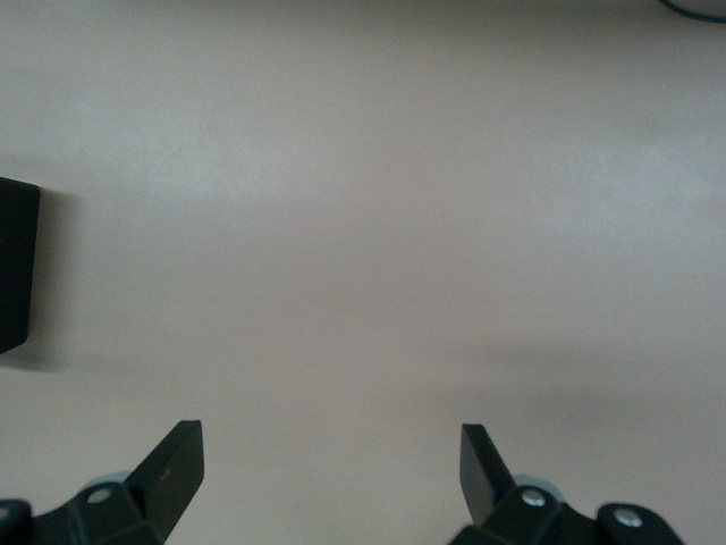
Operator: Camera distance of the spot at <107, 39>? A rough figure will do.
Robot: It's about 0.56 metres away.
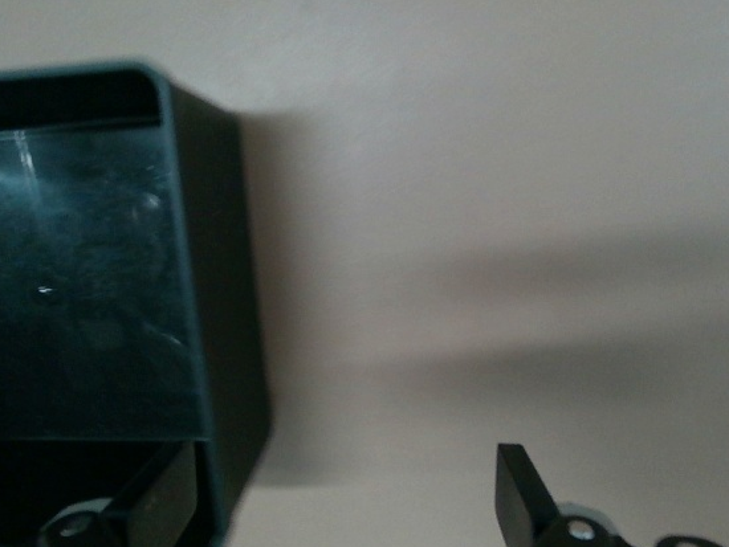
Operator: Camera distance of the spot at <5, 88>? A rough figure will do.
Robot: It's about 0.24 metres away.
